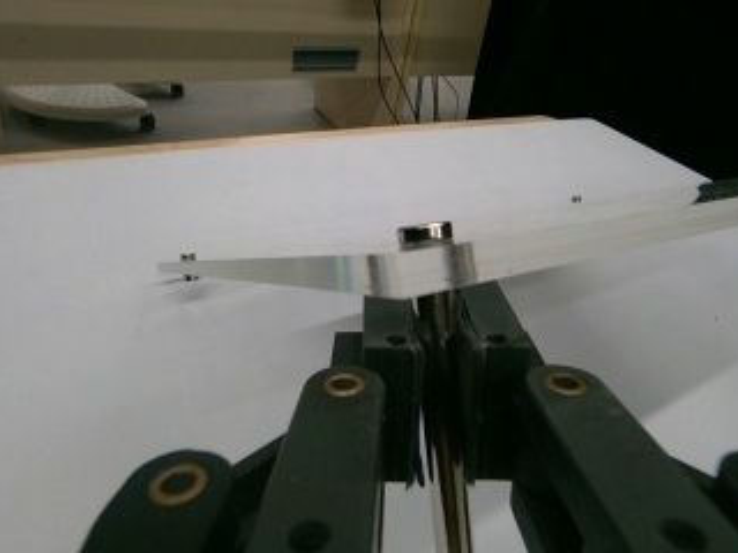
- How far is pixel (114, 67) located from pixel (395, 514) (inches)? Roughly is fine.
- Roughly 52 inches.
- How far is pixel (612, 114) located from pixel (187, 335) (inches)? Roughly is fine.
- Roughly 46 inches.
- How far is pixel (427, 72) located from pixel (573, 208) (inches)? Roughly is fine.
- Roughly 50 inches.
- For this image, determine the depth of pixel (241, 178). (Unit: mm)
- Roughly 371 millimeters.
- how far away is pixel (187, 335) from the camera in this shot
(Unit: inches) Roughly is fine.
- Roughly 10 inches.
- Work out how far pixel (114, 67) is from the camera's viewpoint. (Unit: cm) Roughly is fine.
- Roughly 119 centimeters.
